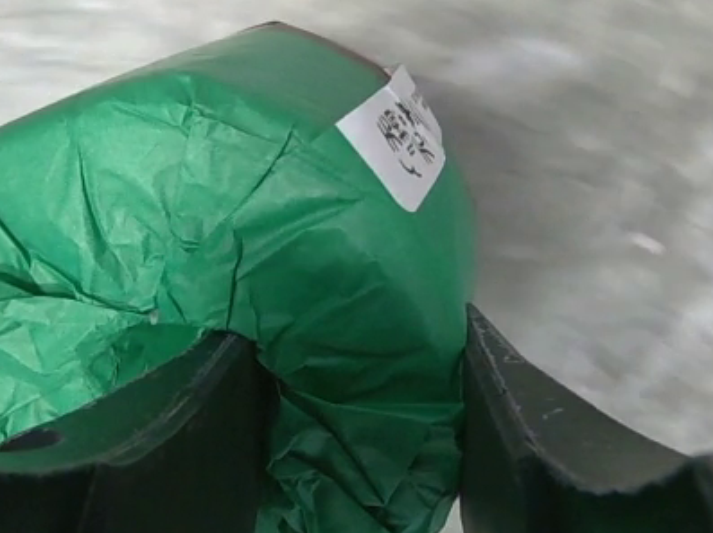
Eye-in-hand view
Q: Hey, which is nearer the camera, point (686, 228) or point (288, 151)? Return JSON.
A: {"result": "point (288, 151)"}
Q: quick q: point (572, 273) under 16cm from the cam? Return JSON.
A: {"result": false}
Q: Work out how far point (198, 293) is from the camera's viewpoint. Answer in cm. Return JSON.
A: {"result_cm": 11.9}
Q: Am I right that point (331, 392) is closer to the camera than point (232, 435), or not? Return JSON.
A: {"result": false}
